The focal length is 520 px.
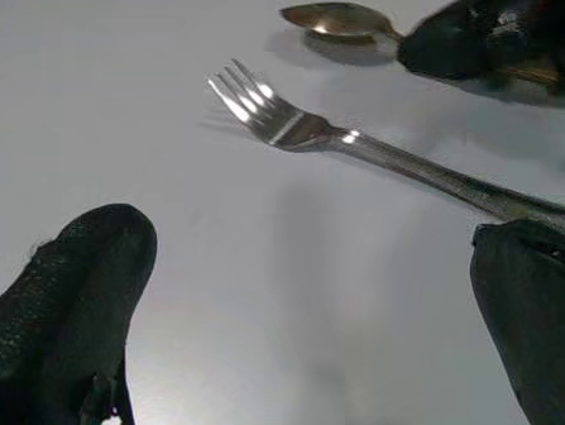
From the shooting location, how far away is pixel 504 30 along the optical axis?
0.179 meters

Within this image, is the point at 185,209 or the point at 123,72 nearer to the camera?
the point at 185,209

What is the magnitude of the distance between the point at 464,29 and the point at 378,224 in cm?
8.0

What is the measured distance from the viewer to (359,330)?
0.169 m

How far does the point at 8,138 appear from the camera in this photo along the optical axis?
11.21 inches

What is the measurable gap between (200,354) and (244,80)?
145mm

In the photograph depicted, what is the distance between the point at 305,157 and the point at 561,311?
0.508 feet

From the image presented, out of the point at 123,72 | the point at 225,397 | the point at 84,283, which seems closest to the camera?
the point at 84,283

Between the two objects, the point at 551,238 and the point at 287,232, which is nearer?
the point at 551,238

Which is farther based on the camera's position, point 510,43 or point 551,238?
point 510,43

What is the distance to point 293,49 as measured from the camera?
0.273 m

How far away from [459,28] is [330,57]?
0.081 meters

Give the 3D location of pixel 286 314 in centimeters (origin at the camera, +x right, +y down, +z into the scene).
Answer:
(0.1, 3.5, 17.9)

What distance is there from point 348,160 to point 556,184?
0.078m

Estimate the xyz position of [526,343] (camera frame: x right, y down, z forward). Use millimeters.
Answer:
(39, 21, 83)

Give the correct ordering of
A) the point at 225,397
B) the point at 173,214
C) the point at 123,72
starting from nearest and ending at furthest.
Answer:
the point at 225,397 → the point at 173,214 → the point at 123,72

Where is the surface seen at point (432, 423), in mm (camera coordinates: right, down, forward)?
(42, 59, 147)

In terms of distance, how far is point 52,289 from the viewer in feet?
0.220

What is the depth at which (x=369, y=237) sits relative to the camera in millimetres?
190

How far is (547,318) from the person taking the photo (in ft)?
0.255

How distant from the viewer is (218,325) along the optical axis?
0.596 ft

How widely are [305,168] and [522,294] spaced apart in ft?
0.461

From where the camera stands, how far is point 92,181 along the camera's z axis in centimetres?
24.4
